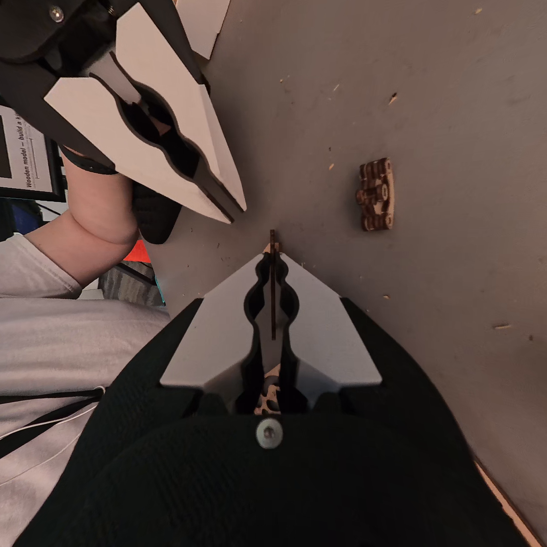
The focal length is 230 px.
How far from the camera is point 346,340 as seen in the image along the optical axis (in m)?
0.077

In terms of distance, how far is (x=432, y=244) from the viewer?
0.101m

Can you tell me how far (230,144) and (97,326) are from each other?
293 millimetres

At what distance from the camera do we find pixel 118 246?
0.379 meters

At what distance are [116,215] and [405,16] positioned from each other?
35.5 centimetres

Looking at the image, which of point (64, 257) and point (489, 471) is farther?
point (64, 257)

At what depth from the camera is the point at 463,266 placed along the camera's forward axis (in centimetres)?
9.4

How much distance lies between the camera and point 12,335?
0.866 ft

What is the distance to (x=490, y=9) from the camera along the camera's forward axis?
8.1 cm

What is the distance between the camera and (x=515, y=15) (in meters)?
0.077

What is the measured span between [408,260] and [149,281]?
2315mm

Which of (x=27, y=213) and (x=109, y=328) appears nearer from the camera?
(x=109, y=328)

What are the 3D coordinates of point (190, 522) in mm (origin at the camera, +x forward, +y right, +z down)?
(39, -14, 42)

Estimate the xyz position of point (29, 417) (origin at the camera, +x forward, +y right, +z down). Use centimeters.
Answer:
(23.3, -24.8, 14.6)

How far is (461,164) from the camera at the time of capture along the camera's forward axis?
9.1 cm

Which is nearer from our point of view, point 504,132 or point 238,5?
point 504,132

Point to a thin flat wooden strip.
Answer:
(273, 284)

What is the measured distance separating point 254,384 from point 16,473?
0.787 ft
